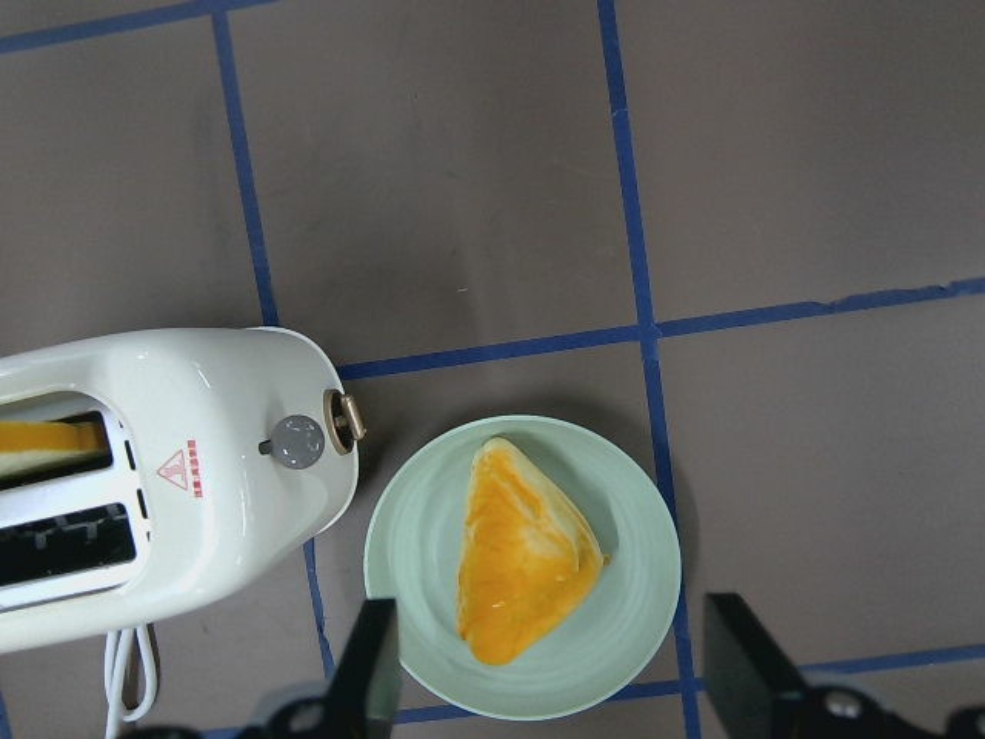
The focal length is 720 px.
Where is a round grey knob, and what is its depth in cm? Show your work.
Pixel: (296, 445)
Opposite edges: (274, 427), (320, 455)
Apparent size = √((320 − 274)² + (455 − 427)²) = 54 px
Real size ≈ 2.4 cm
Depth = focal length × real size / apparent size = 720 × 2.4 / 54 = 32.0 cm
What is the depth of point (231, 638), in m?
0.491
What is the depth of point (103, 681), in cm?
50.1
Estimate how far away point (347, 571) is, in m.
0.483
